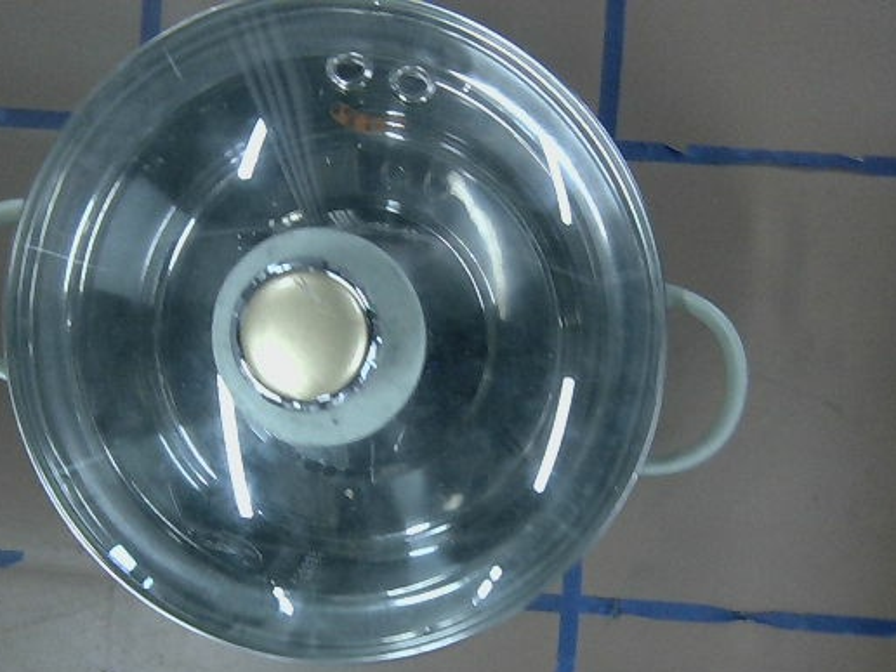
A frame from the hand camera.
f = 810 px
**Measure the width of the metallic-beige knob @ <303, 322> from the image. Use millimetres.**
37

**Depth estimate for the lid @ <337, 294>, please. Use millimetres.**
230

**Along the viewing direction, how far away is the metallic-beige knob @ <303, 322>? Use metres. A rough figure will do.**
0.23

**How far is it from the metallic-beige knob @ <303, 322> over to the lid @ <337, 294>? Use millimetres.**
13

